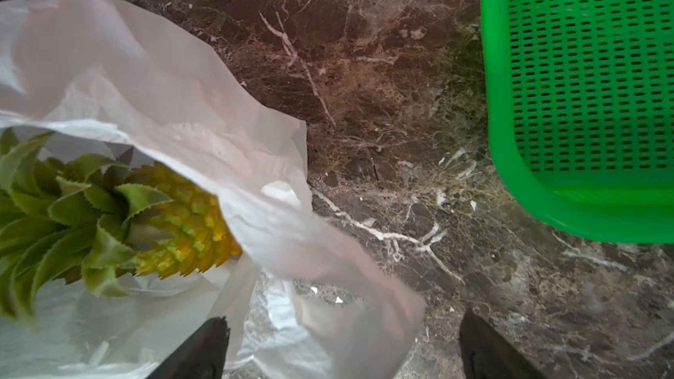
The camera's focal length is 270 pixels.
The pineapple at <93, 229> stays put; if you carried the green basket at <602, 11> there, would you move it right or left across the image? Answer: left
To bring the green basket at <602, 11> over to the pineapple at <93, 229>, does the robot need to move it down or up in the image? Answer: down
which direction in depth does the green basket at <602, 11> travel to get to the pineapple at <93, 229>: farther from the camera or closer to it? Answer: closer
